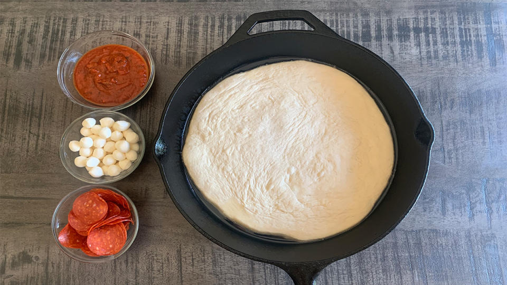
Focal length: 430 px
### Quick check: width of the bowl with tomato sauce near <106, 70>? (in inches) Reply in plain English.
I'd say 4.8 in.

### Set the gripper width for the bowl of mozzarella pearls near <102, 147>: how wide is it? (in inches) Reply in plain English.
About 4.0 in.

### Could you tell me whether the pepperoni slice near <106, 239> would fit into a gap 0.7 in wide?
No.

### Could a parallel gripper set to 20 in close around the raw pizza dough near <290, 150>?
Yes.

### If I'm looking through this camera, how far away is the glass bowl near <93, 43>? (in inches) Reply in plain English.
Looks like 22.0 in.

